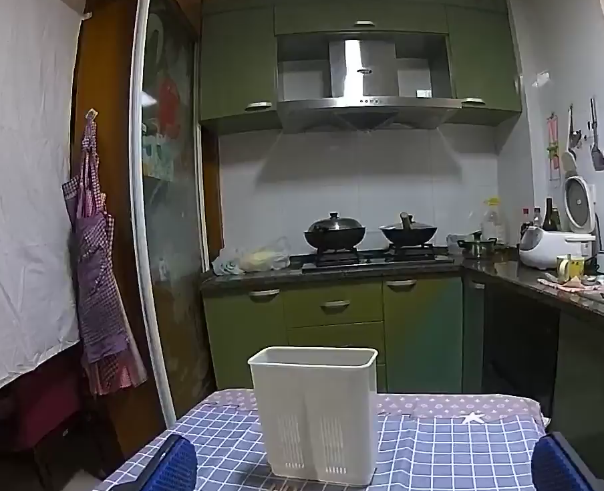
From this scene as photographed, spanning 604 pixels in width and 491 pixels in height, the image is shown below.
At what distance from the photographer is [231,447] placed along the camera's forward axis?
21.82 inches

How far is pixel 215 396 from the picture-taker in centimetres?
75.8

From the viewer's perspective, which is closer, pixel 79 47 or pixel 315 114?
pixel 79 47

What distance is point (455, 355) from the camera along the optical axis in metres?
1.946

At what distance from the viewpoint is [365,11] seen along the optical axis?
2.027 metres

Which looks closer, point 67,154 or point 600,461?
point 600,461

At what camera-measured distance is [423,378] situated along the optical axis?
1967 mm

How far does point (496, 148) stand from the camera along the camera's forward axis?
94.74 inches

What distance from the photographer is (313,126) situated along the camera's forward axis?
2349mm

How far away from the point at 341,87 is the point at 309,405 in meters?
2.031

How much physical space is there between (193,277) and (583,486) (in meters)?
2.022

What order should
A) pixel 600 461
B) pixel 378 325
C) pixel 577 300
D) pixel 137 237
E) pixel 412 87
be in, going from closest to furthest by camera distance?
1. pixel 600 461
2. pixel 577 300
3. pixel 137 237
4. pixel 378 325
5. pixel 412 87

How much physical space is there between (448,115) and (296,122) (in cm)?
83.4

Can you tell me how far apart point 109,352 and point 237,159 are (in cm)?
148.6

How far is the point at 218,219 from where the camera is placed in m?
2.466

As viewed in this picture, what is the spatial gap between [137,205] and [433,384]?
5.392 ft

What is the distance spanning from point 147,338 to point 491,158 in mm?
2222

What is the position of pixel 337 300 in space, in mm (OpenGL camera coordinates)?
(167, -262, -1950)

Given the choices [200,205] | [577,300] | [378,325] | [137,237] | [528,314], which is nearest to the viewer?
[577,300]

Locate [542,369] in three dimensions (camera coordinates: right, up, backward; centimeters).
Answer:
(76.5, -37.3, -110.5)

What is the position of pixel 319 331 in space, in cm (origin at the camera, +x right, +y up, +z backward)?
(8.4, -41.4, -196.6)

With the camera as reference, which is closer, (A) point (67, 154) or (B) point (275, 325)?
(A) point (67, 154)

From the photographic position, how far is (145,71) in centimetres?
149.9
